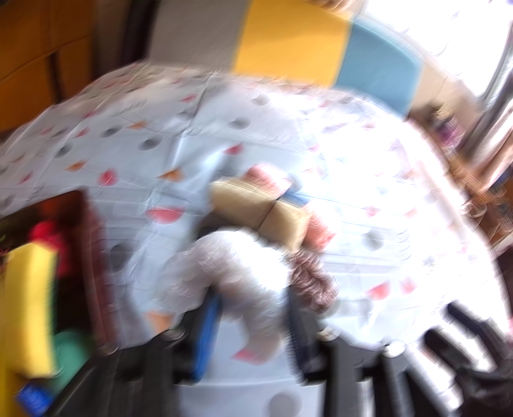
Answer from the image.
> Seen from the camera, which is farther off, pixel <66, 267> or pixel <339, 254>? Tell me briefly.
Looks like pixel <339, 254>.
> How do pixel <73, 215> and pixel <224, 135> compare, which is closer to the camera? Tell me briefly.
Pixel <73, 215> is the nearer one.
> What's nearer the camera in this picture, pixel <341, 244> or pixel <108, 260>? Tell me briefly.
Should be pixel <108, 260>.
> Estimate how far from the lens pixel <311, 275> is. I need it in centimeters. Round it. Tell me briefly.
Approximately 21 cm.
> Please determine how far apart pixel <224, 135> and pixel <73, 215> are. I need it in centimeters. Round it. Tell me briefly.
Somewhere around 26 cm.
